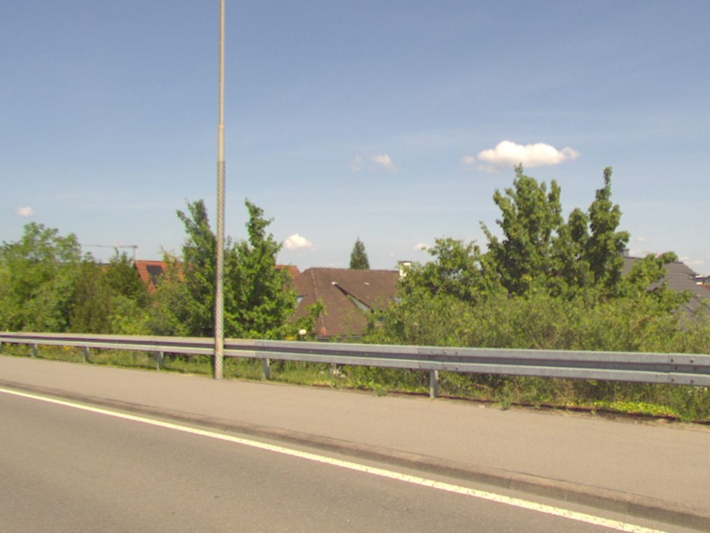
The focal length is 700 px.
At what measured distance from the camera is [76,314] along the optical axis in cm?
2331

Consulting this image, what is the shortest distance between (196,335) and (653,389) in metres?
11.0

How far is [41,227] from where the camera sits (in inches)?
1160

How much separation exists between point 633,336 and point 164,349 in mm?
9946

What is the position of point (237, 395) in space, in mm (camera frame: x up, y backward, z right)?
(-1872, -10691, -1713)

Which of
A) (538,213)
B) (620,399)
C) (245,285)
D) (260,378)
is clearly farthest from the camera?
(245,285)

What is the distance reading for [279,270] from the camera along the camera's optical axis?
18.3 m

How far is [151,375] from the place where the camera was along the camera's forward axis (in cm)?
1482

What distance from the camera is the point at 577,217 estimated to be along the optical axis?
1526 cm

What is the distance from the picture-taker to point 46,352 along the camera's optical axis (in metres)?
22.0

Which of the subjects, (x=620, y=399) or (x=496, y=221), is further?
(x=496, y=221)

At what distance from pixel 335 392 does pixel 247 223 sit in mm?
6900

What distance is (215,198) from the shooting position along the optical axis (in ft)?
43.1

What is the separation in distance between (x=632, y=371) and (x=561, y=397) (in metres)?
1.44

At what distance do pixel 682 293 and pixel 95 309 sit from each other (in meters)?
16.9

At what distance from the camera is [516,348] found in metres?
8.19

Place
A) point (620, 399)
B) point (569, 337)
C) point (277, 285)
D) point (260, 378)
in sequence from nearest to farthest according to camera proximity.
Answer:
point (620, 399), point (569, 337), point (260, 378), point (277, 285)

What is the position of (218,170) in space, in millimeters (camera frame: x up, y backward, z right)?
(1682, -13148, -2406)

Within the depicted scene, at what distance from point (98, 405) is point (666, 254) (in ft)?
36.2

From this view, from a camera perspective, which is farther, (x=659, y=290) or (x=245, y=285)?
(x=245, y=285)

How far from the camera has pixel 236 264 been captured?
15.6m

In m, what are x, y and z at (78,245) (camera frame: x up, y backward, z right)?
(0.78, -29.99, -10.96)

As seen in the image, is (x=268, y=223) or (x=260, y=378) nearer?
(x=260, y=378)
